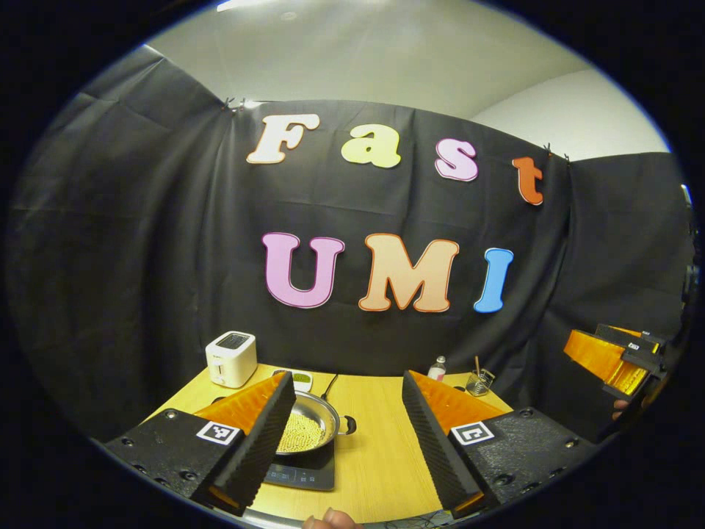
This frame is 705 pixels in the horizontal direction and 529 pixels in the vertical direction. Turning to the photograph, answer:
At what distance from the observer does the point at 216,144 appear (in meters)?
0.800

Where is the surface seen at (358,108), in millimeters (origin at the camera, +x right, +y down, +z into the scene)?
(26, -762, 799)

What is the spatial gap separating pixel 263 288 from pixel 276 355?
0.318 m

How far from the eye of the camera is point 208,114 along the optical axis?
0.682m

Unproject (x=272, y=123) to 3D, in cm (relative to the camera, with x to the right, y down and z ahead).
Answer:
(-34.0, -68.9, 79.7)

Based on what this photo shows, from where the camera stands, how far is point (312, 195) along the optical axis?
81.1 cm

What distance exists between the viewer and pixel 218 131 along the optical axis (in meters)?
0.784

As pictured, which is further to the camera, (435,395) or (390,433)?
(390,433)

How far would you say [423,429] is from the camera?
8.2 centimetres

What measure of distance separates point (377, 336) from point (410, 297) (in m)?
0.210

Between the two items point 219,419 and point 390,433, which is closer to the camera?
point 219,419

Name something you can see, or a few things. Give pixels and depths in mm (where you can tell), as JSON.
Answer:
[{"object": "induction cooktop", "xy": [309, 470]}, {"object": "pot", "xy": [309, 427], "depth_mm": 432}]

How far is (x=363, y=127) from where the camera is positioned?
0.790 meters

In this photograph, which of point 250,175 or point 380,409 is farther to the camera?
point 250,175

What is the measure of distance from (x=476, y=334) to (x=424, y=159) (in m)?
0.835

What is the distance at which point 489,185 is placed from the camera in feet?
2.588

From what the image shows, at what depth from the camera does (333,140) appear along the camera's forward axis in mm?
802

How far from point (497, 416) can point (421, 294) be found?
30.93 inches
